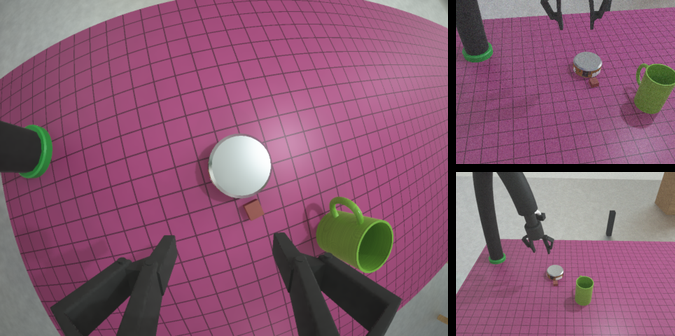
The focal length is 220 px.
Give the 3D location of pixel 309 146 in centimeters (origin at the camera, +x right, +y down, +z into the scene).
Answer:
(13.5, -3.5, 32.6)

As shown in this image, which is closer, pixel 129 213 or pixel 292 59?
pixel 129 213

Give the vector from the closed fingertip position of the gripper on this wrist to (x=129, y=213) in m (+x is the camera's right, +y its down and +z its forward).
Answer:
(-0.139, 0.018, 0.163)

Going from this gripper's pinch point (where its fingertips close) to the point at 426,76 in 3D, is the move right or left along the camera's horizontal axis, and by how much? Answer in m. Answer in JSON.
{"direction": "right", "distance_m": 0.573}

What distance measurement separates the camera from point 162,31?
12.15 inches

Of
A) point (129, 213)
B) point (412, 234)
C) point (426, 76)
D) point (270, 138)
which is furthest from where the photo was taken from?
point (426, 76)

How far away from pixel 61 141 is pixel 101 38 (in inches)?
7.64

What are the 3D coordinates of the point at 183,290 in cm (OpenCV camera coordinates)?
(-6.3, 18.8, 29.5)

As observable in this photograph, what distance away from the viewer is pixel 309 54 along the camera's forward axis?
33.6cm

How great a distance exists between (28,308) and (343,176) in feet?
6.289

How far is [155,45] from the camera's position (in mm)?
307

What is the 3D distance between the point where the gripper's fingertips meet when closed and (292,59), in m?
0.333

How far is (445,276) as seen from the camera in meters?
1.250

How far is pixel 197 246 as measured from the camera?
0.301m

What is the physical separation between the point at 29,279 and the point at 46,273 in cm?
123.4

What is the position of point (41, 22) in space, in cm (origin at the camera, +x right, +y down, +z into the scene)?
(-134.7, -107.8, 93.7)

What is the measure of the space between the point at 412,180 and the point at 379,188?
125 millimetres

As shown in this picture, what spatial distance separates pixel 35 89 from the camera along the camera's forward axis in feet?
0.911

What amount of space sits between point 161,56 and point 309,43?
266mm

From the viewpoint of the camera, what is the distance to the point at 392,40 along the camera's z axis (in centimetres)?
37.2

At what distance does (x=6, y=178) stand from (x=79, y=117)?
0.688 ft

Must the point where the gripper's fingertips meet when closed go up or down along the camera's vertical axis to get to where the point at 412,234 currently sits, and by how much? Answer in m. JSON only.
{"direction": "down", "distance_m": 0.103}

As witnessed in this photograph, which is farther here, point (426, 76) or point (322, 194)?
point (426, 76)

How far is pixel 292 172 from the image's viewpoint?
1.054 ft

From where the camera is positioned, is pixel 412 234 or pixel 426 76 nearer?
pixel 412 234

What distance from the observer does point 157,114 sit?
0.303 metres

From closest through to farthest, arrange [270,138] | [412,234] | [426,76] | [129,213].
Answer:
[129,213] < [270,138] < [412,234] < [426,76]
